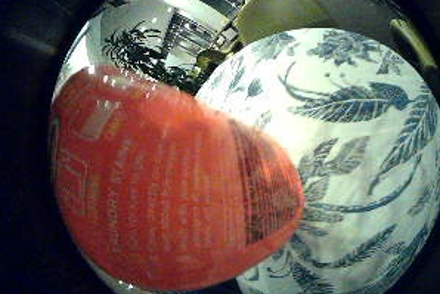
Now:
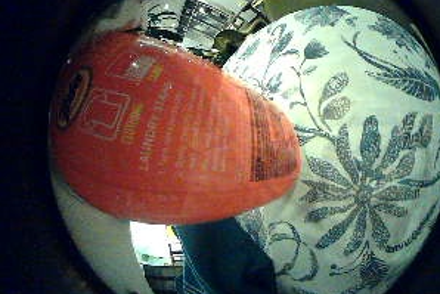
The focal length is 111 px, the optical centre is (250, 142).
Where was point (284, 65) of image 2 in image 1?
[233, 102]
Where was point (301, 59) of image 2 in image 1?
[245, 97]
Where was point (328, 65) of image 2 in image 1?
[259, 104]
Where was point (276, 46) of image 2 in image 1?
[232, 81]
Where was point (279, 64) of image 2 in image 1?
[231, 101]
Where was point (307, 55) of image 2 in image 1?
[249, 93]
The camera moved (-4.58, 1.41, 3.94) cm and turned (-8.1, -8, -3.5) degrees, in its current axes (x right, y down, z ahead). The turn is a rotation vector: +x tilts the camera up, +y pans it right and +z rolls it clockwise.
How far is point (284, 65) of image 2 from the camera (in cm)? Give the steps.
Match in image 1: (233, 102)
Lens distortion: too large to triangulate
Depth by eye ≈ 13.1 cm
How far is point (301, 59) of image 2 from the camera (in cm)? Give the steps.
Match in image 1: (245, 97)
Lens distortion: too large to triangulate
Depth by eye ≈ 10.9 cm
